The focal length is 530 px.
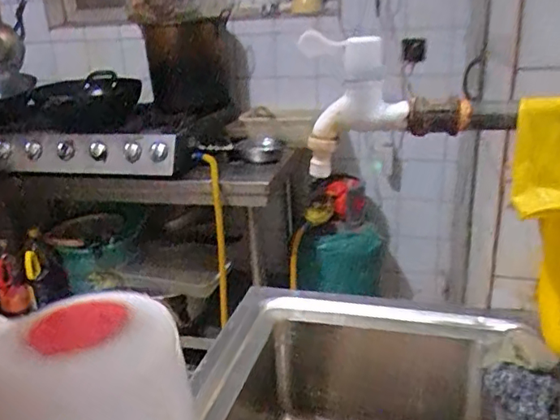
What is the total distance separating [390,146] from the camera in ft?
5.884

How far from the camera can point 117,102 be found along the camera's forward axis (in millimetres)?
1830

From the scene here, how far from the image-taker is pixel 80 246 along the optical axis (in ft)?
6.041

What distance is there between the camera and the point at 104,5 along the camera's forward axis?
223.1 centimetres

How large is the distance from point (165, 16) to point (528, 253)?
1.567 m

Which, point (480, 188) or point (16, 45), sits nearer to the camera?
point (480, 188)

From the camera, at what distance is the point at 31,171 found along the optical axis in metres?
1.667

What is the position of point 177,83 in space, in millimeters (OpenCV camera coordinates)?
(-383, -473, 1993)

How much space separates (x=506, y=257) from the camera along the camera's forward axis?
3.222 feet

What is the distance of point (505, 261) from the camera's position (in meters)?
0.990

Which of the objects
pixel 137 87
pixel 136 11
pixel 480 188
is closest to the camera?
pixel 480 188

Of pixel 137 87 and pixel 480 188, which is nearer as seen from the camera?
pixel 480 188

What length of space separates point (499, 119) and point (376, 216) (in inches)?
66.08

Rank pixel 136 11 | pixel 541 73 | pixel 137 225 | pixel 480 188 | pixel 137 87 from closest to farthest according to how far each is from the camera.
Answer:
pixel 541 73, pixel 480 188, pixel 137 225, pixel 137 87, pixel 136 11

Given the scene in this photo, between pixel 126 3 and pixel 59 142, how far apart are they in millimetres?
865

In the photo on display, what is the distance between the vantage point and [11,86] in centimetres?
203.6

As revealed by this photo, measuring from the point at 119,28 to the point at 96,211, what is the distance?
2.624ft

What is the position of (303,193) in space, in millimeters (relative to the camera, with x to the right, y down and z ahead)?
(79, -55, 1812)

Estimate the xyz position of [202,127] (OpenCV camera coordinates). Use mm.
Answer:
(-285, -301, 1960)

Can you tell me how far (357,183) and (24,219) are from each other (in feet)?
3.849

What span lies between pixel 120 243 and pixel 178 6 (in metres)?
0.890

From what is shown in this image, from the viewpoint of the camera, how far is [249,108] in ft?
6.142

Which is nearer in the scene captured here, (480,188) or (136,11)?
(480,188)
